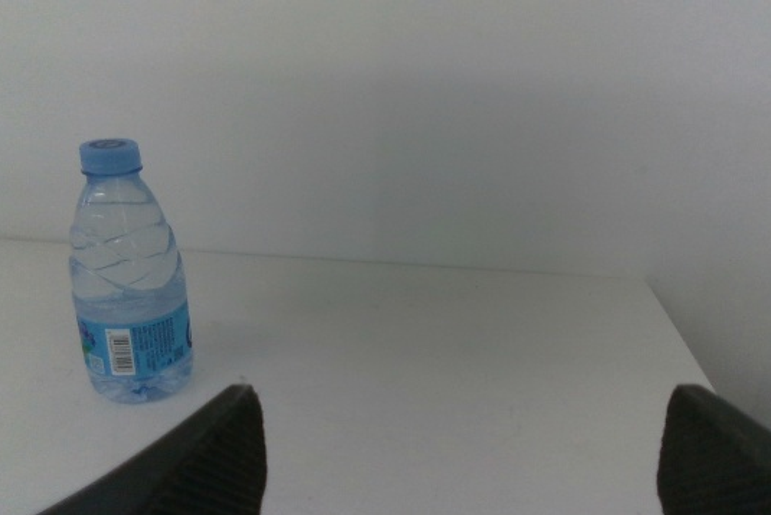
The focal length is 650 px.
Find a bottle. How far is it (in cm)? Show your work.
Position in the image: (127, 261)
Edges: (111, 138), (142, 402)
Size in the image = sqrt((142 - 111)^2 + (402 - 138)^2) = 266 px
True size: about 16.8 cm
Distance from the camera = focal length * true size / size in the image = 650 * 16.8 / 266 = 41.1 cm
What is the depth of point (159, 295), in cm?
40.8
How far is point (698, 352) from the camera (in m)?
0.69
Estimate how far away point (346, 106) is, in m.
0.59
